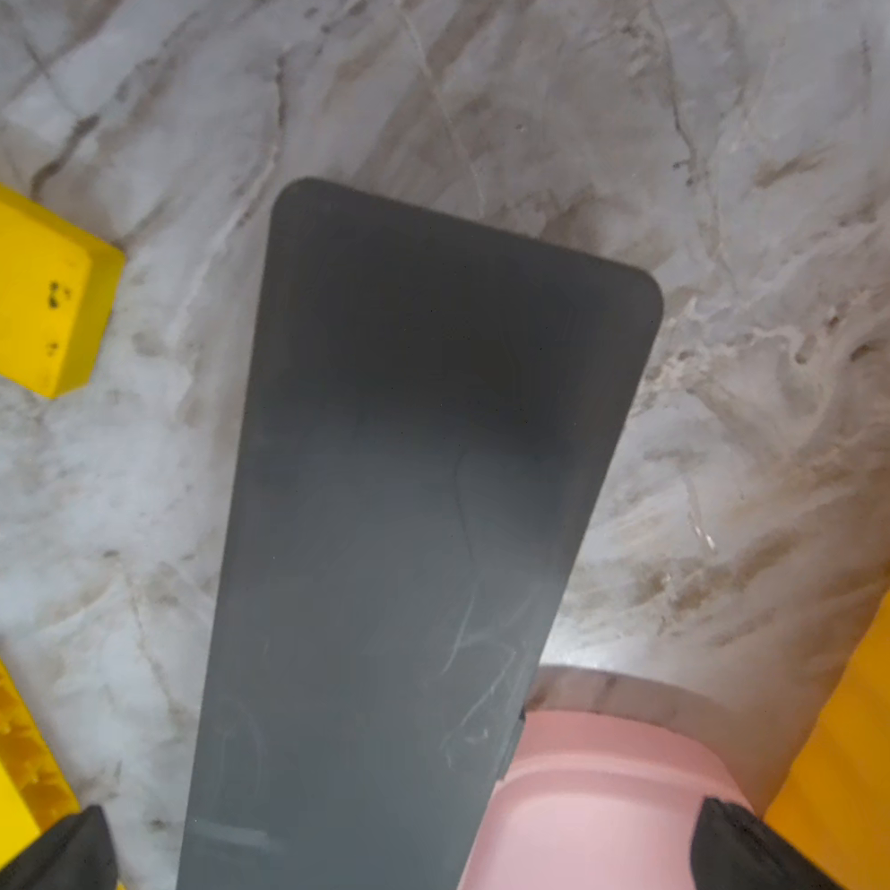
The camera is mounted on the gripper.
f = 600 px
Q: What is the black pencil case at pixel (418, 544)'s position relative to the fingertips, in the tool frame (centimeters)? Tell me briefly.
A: 0.3 centimetres to the right, 2.7 centimetres up and 3.9 centimetres forward.
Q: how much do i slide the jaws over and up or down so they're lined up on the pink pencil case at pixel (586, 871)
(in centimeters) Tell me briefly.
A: Move the gripper 4.8 centimetres to the right and 6.5 centimetres down.
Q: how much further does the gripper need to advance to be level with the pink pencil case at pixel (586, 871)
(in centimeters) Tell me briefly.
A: That'd be 3.7 centimetres.
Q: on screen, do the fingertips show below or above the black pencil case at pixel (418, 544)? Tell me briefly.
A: The fingertips appear below the black pencil case at pixel (418, 544) in the camera image.
